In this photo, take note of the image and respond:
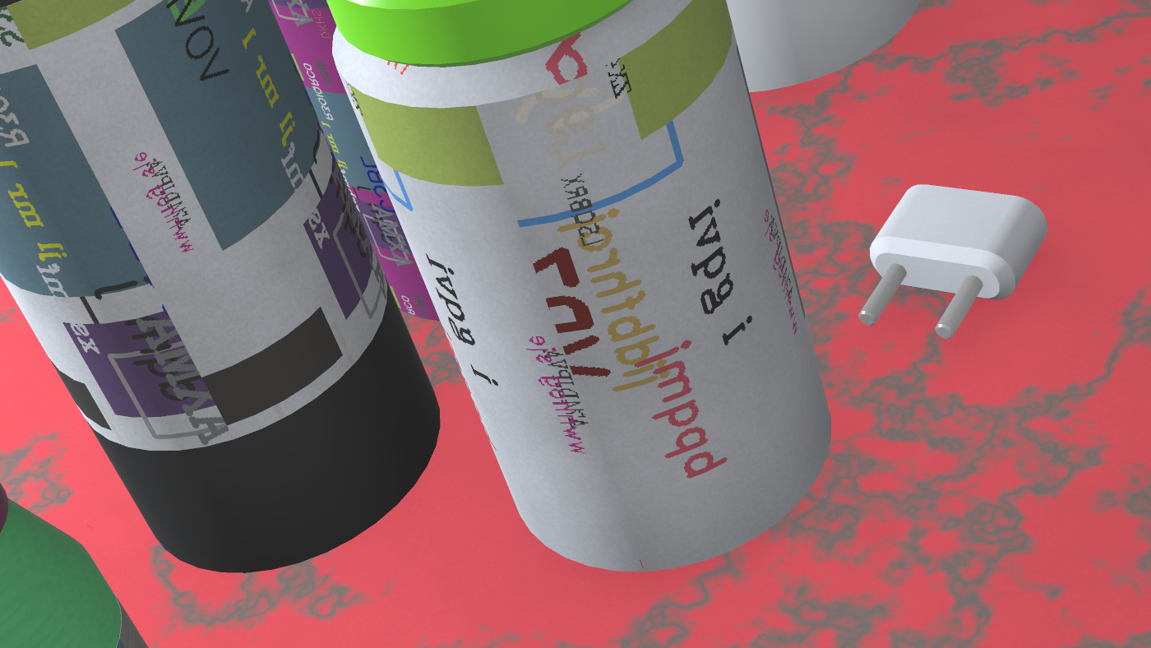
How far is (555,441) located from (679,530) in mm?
33

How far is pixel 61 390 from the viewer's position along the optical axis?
0.51 meters

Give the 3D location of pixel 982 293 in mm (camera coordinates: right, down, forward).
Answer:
(93, -7, 433)

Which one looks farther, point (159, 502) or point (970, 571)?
point (159, 502)

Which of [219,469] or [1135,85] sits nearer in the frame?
[219,469]

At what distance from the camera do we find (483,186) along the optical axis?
1.087 feet

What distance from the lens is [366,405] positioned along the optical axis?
422 millimetres

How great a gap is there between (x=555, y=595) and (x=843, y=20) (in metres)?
0.20

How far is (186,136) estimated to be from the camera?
1.203 feet

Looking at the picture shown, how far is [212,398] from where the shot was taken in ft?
1.31

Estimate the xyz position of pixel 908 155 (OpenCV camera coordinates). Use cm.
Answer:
(8.6, -4.4, 48.7)

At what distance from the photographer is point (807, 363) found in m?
0.39

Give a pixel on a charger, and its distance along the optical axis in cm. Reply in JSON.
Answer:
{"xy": [954, 248], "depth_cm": 43.1}

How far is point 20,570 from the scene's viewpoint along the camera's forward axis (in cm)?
31.2

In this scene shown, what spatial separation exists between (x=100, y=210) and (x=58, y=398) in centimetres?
15.2

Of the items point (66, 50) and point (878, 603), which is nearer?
point (66, 50)

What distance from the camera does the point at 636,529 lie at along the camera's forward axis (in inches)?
15.10
